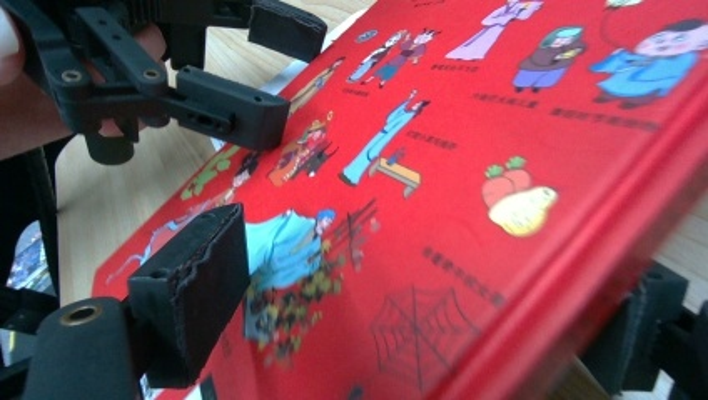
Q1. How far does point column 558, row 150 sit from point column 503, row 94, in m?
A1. 0.024 m or so.

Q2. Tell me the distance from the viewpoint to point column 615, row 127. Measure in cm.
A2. I'd say 6.2 cm.

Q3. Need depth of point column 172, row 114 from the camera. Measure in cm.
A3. I'd estimate 13.2 cm.

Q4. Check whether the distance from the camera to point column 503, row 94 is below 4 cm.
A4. No

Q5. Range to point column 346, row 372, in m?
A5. 0.064 m.

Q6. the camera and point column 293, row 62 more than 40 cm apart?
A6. No

